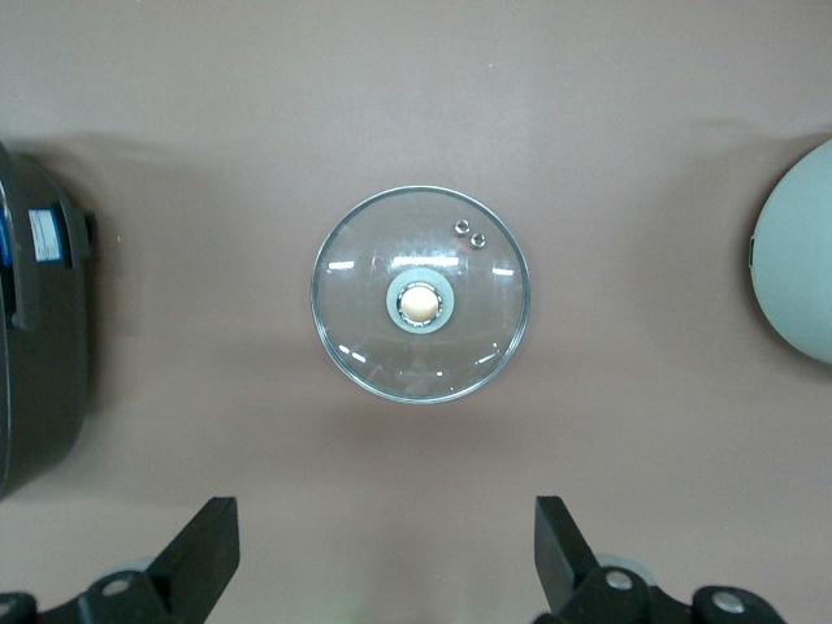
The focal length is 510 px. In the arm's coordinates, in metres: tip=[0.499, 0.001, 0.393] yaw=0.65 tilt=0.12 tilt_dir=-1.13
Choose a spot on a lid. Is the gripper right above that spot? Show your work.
Lid: at (420, 280)
Where the gripper would land: (418, 308)
Offset right in the picture ≈ 0.002 m
Offset up in the picture ≈ 0.027 m
Picture right, in the arm's axes = (cos(yaw), sin(yaw)) = (cos(0.65), sin(0.65)) = (0.796, 0.605)
Picture up, in the arm's axes = (-sin(yaw), cos(yaw)) = (-0.605, 0.796)
Move = offset right · picture right + offset up · picture up = 0.002 · (0.796, 0.605) + 0.027 · (-0.605, 0.796) = (-0.015, 0.023) m
Goal = tip + move = (0.499, 0.001) + (-0.015, 0.023) = (0.484, 0.024) m
Distance to move = √((-0.015)² + 0.023²) = 0.027 m
Lined up (within 0.02 m)? 0.027 ≥ 0.02, so no
